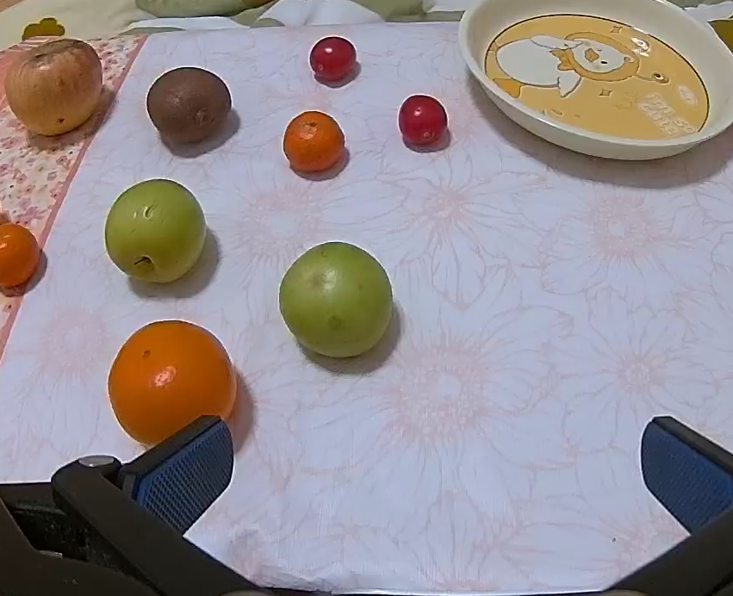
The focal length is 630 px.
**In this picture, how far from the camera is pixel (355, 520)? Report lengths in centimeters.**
That's 26.6 cm.

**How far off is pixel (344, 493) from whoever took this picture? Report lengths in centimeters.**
Its depth is about 27.3 cm.

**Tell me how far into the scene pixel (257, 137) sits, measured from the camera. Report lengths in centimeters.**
Somewhere near 40.1 cm.

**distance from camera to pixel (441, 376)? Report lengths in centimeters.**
I'd say 30.1 cm.

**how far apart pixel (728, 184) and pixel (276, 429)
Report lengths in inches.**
Looks like 12.1 in.

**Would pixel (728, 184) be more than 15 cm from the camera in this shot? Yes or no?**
Yes.

